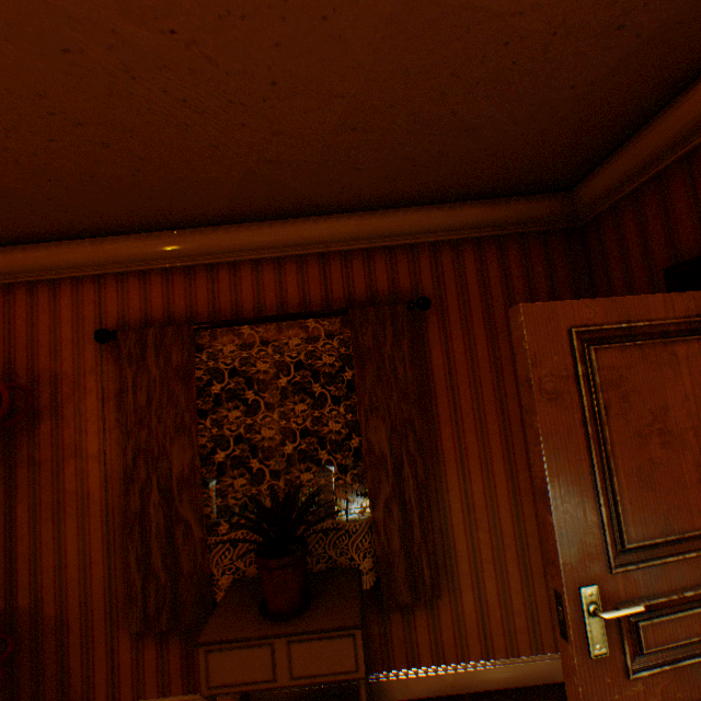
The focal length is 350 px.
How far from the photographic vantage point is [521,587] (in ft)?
7.55

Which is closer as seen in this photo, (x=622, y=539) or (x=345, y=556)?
(x=622, y=539)

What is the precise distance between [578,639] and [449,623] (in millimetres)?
1278

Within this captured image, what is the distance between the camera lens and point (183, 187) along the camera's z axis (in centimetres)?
198

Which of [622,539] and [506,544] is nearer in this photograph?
[622,539]

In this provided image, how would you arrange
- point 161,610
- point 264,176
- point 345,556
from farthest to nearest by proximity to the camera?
point 345,556 > point 161,610 > point 264,176

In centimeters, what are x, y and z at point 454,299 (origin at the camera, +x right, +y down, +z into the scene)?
(74, -36, 250)

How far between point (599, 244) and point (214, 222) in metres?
2.63

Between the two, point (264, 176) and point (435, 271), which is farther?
point (435, 271)

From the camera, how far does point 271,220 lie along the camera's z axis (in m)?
2.46

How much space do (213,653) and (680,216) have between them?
319cm

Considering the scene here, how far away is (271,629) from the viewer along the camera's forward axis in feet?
5.59

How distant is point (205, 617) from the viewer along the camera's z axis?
2.17 metres

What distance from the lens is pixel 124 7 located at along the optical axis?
1058 mm

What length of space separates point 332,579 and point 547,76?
2.75m

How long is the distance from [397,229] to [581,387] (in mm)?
1613

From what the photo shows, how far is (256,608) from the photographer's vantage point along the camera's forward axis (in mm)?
1883

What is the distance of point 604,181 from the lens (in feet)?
7.18

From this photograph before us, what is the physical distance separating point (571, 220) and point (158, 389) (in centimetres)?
309

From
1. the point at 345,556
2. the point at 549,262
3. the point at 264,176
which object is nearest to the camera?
the point at 264,176

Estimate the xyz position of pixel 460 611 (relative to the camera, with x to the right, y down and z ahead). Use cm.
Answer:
(72, 171, 229)

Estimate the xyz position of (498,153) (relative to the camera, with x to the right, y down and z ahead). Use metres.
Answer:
(0.83, -1.10, 1.96)

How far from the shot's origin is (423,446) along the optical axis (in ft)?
7.48
